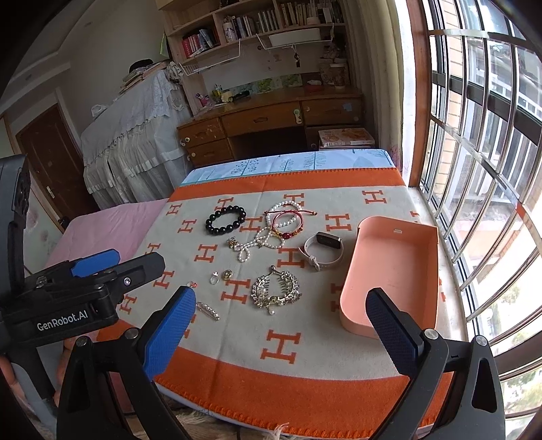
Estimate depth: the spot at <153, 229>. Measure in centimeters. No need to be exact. approx. 50 cm
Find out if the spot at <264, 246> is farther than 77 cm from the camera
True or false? false
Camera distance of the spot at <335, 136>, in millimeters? approx. 885 mm
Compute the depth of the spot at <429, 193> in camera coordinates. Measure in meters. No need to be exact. approx. 0.79 m
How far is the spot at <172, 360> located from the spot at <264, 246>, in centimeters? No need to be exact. approx. 26 cm
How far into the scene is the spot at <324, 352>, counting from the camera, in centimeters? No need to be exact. approx. 23 cm
